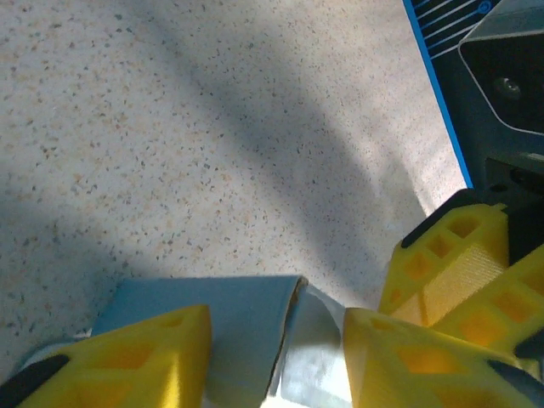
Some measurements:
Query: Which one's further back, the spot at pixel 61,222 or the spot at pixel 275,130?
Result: the spot at pixel 275,130
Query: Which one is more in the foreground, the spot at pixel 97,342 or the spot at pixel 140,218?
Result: the spot at pixel 97,342
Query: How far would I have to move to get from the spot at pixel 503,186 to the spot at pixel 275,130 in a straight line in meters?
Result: roughly 0.182 m
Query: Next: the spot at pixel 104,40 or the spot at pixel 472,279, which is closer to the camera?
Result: the spot at pixel 472,279
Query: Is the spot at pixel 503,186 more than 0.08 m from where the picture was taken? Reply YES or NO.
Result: YES
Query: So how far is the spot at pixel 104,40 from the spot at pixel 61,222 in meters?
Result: roughly 0.110 m
